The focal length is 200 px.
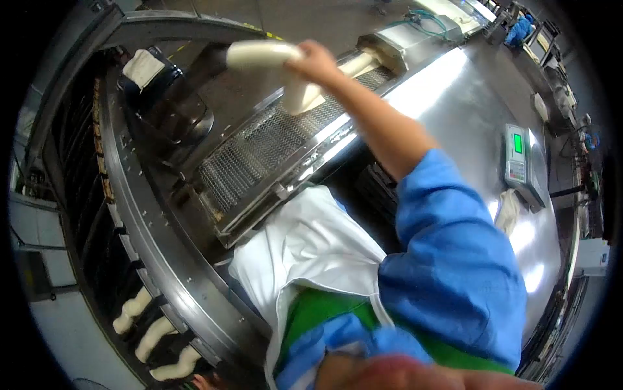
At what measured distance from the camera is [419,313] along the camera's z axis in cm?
14.1

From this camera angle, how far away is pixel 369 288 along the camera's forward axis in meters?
0.239

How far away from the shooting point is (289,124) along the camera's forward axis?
512 millimetres

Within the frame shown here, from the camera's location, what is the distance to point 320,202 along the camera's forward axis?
0.593 metres

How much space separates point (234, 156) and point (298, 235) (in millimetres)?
289

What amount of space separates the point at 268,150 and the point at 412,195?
0.382 metres

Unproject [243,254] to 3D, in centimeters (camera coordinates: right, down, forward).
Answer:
(-21.7, 19.1, 59.4)

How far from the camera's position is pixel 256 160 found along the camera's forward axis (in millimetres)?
497

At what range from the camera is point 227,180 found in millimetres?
486

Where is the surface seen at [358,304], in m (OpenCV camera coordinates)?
(0.061, 0.140, 0.223)

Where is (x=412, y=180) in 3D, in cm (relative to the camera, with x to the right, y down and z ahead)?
(12.7, -1.9, 22.8)

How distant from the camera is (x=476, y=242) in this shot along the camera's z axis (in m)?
0.141

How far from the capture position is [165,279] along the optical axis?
375 mm

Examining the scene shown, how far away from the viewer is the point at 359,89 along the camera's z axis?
26.6cm
